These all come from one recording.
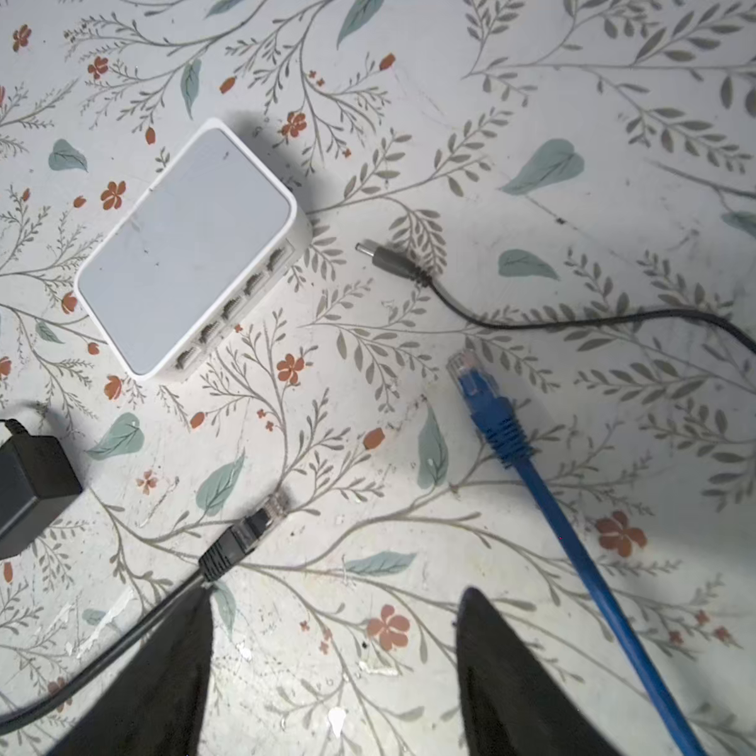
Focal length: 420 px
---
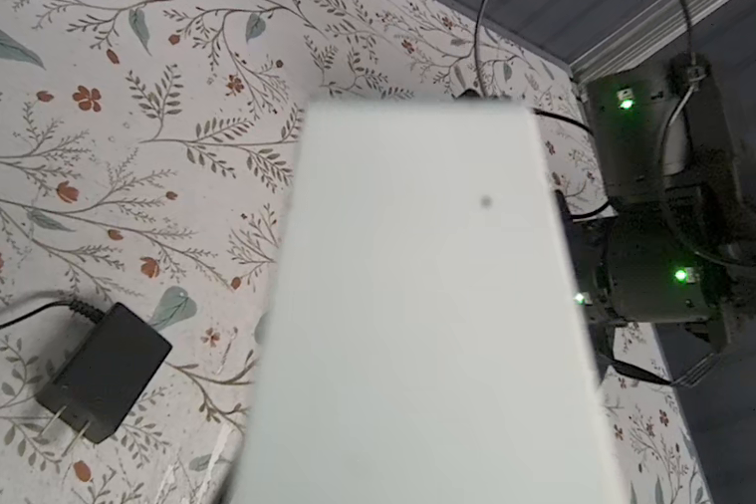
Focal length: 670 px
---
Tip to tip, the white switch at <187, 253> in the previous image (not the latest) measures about 10 centimetres.
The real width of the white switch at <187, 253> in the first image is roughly 7 centimetres.
